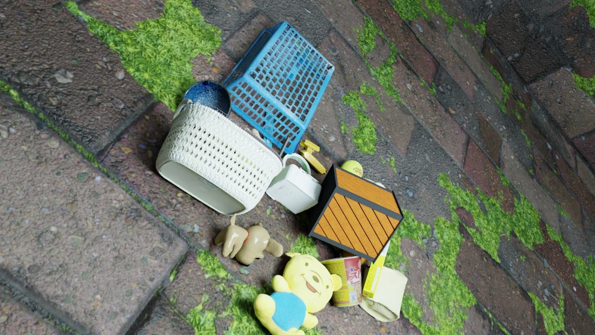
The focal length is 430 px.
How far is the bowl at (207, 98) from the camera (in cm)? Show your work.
Edges: (185, 92), (230, 110)
Physical size ≈ 11.4 cm
Apparent size = √((230 − 185)² + (110 − 92)²) = 48 px
Depth = focal length × physical size / apparent size = 430 × 11.4 / 48 = 102.1 cm
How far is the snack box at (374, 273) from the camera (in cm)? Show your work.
Edges: (388, 241), (370, 298)
Physical size ≈ 14.6 cm
Apparent size = √((388 − 370)² + (298 − 241)²) = 60 px
Depth = focal length × physical size / apparent size = 430 × 14.6 / 60 = 104.6 cm
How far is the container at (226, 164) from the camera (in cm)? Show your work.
Edges: (169, 130), (265, 192)
Physical size ≈ 23.5 cm
Apparent size = √((265 − 169)² + (192 − 130)²) = 114 px
Depth = focal length × physical size / apparent size = 430 × 23.5 / 114 = 88.6 cm
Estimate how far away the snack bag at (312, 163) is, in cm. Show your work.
Edges: (302, 150), (325, 173)
Physical size ≈ 8.9 cm
Apparent size = √((325 − 302)² + (173 − 150)²) = 33 px
Depth = focal length × physical size / apparent size = 430 × 8.9 / 33 = 116.0 cm
